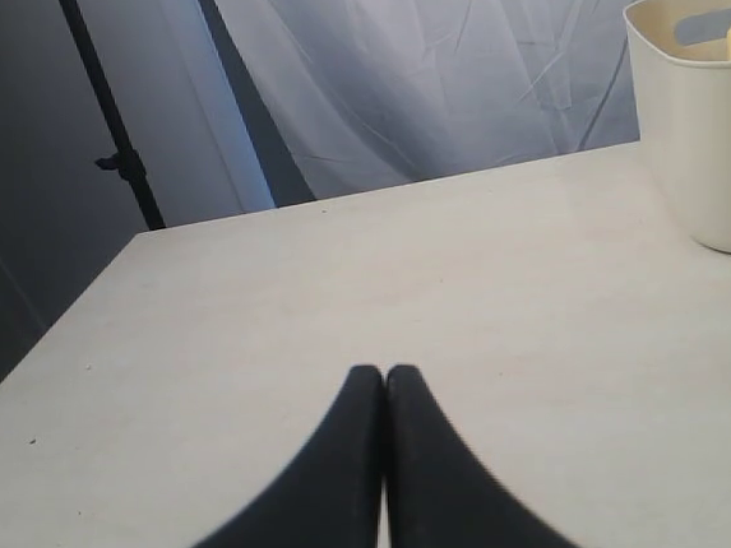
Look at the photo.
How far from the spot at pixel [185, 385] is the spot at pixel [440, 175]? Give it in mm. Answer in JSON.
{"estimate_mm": 551}

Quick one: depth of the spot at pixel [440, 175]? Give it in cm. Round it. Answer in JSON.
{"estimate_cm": 92}

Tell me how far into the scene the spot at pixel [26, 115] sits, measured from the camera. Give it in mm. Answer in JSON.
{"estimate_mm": 1102}

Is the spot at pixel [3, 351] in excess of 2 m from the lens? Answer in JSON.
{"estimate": false}

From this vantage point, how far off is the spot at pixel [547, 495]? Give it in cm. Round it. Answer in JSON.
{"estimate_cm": 32}

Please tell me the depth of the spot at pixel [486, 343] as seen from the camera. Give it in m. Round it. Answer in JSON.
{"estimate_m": 0.43}

